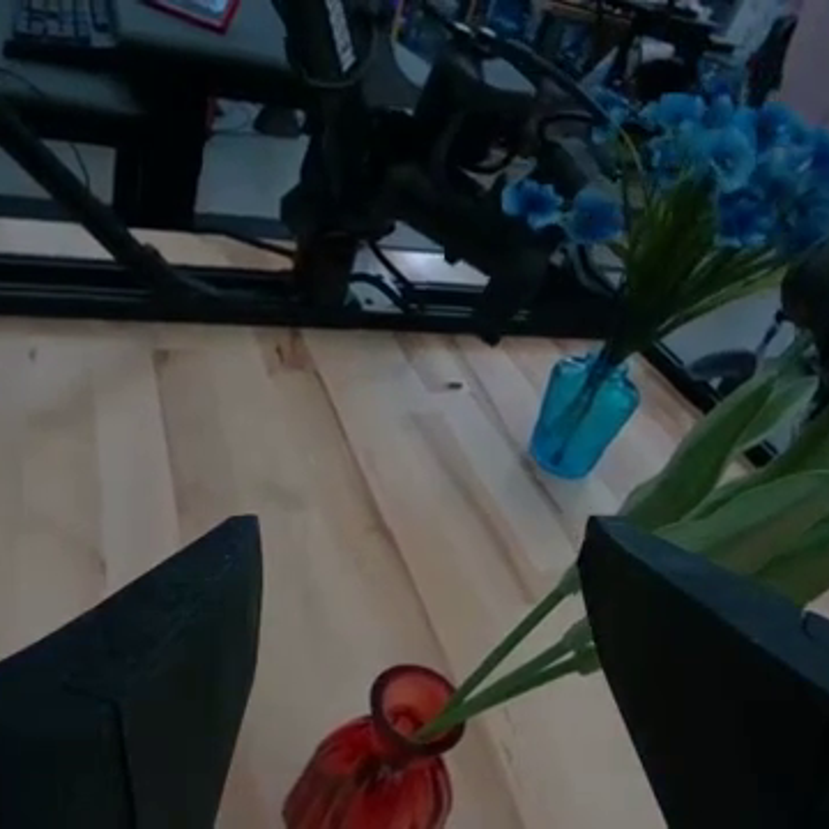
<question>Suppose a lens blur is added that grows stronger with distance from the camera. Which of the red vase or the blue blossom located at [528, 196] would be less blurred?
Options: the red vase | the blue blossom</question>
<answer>the red vase</answer>
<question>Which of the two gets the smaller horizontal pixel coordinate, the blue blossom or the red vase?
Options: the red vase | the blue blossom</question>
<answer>the red vase</answer>
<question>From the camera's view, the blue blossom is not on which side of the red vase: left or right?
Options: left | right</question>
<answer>left</answer>
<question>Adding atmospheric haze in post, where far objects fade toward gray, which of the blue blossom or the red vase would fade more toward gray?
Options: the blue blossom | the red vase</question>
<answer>the blue blossom</answer>
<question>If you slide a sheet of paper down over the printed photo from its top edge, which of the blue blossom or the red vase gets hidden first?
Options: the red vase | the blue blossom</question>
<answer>the blue blossom</answer>
